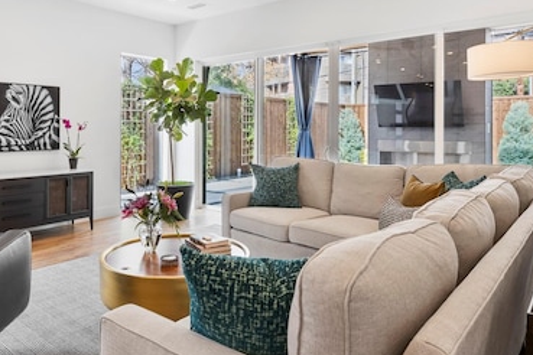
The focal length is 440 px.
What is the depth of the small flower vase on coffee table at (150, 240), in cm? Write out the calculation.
Opposite edges: (149, 224), (149, 253)
Actual size ≈ 17.9 cm
Size in pixels = 253 - 224 = 29 px
Depth = focal length * actual size / size in pixels = 440 * 17.9 / 29 = 271.6 cm
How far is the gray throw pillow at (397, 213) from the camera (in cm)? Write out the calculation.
Opposite edges: (378, 223), (417, 208)
Actual size ≈ 29.0 cm
Size in pixels = sqrt((417 - 378)^2 + (223 - 208)^2) = 42 px
Depth = focal length * actual size / size in pixels = 440 * 29.0 / 42 = 303.8 cm
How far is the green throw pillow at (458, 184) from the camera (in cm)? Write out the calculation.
Opposite edges: (442, 181), (487, 178)
Actual size ≈ 32.0 cm
Size in pixels = sqrt((487 - 442)^2 + (181 - 178)^2) = 45 px
Depth = focal length * actual size / size in pixels = 440 * 32.0 / 45 = 312.9 cm
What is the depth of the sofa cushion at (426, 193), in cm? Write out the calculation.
Opposite edges: (402, 190), (446, 190)
Actual size ≈ 31.5 cm
Size in pixels = 446 - 402 = 44 px
Depth = focal length * actual size / size in pixels = 440 * 31.5 / 44 = 315.0 cm
